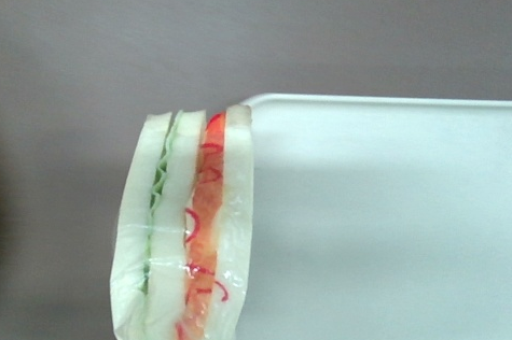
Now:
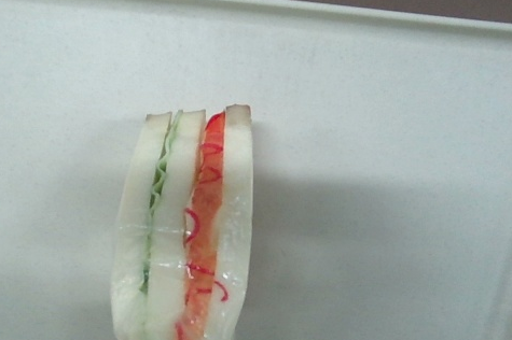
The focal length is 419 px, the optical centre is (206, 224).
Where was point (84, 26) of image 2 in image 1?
[398, 124]
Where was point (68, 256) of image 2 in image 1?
[361, 293]
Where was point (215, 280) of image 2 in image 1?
moved
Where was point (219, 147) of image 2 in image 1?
moved
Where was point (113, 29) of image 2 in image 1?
[420, 125]
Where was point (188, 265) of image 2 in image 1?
moved
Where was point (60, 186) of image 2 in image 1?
[363, 241]
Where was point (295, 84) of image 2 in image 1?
out of view
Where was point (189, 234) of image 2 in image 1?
moved
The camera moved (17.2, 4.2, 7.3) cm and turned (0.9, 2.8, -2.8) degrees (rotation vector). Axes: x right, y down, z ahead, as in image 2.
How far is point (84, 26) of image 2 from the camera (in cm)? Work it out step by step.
In image 1: (398, 124)
Lens distortion: small
Corrected for the turn = (398, 124) rotated by (-0.9, -2.8, 2.8) degrees = (377, 142)
Disparity in x = 377 - 84 = 293 px
Pixels from centre = 377 - 206 = 171 px
Depth = (focal length × move right - pixels from centre × move ahead) / disparity = (419 × 17.2 - 171 × 7.3) / 293 = (7206.8 - 1248.3) / 293 = 5958.5 / 293 = 20.3 cm
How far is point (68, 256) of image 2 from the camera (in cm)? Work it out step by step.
In image 1: (361, 293)
Lens distortion: small
Corrected for the turn = (361, 293) rotated by (-0.9, -2.8, 2.8) degrees = (335, 305)
Disparity in x = 335 - 68 = 267 px
Pixels from centre = 335 - 206 = 129 px
Depth = (focal length × move right - pixels from centre × move ahead) / disparity = (419 × 17.2 - 129 × 7.3) / 267 = (7206.8 - 941.7) / 267 = 6265.1 / 267 = 23.5 cm
